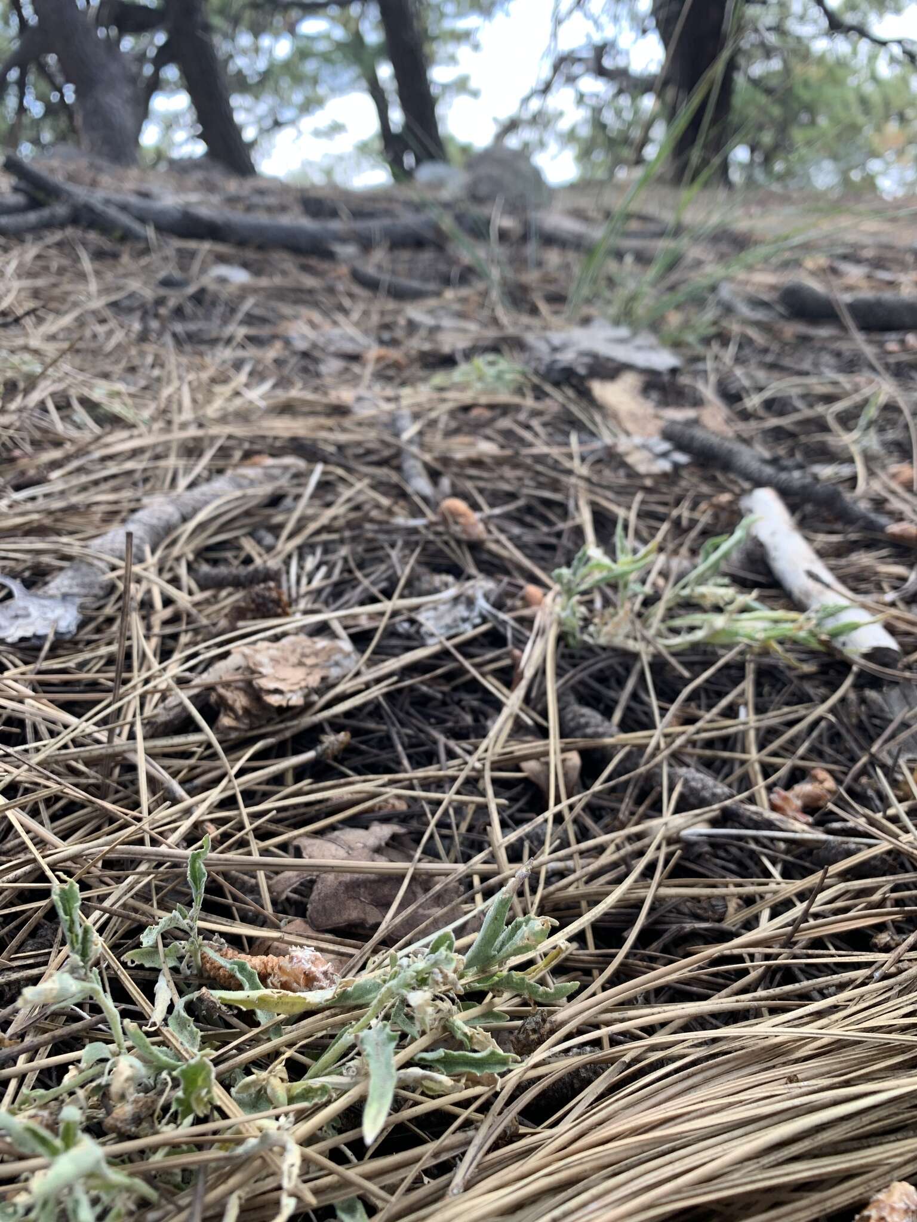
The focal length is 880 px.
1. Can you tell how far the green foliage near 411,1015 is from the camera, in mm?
about 159 mm
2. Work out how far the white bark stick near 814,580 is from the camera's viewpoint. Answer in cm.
about 29.0 cm
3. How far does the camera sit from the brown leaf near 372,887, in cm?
about 19.7 cm
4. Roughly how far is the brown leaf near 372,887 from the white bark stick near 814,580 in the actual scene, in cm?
about 18.1 cm
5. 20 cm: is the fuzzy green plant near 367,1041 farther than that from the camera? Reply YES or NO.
NO
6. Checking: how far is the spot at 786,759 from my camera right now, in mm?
about 239 mm
